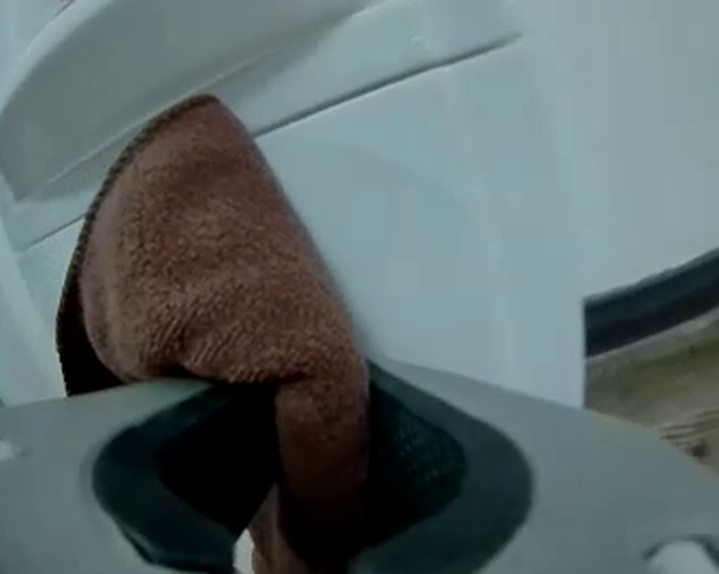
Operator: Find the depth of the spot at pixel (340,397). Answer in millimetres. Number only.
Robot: 90
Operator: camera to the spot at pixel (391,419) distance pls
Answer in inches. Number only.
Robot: 3.6
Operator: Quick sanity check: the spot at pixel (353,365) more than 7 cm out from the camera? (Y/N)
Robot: Y
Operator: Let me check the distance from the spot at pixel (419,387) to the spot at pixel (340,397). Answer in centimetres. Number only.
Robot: 2.1
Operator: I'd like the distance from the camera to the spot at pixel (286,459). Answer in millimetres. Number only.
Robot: 94
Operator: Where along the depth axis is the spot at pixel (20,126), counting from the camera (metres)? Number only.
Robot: 0.105
